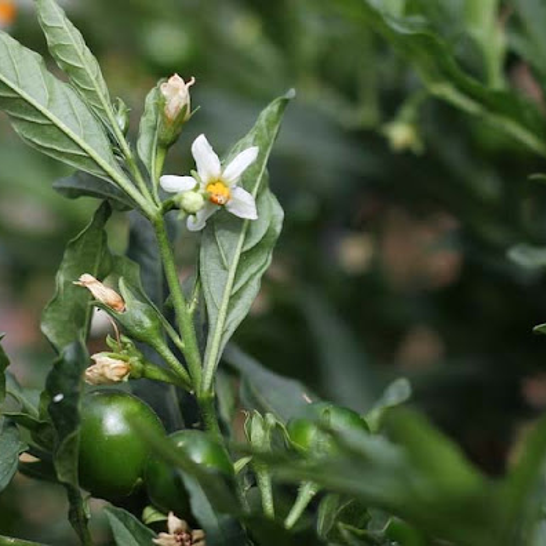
**Question:** Judging by the image, how wide do you think the green leaf at (240, 241) is? No need to be exact.
**Answer:** 1 centimeter

**Question:** How long is the green leaf at (240, 241), as best you can tell? No need to be exact.
**Answer:** 5 centimeters

**Question:** Estimate depth: the white flower at (215, 184). No need to be exact.
**Answer:** 24 centimeters

**Question:** Range to the round green fruit at (113, 443)? No need to be exact.
**Answer:** 23 centimeters

**Question:** Need depth of the green leaf at (240, 241) from the camera. No need to be exact.
**Answer:** 25 centimeters

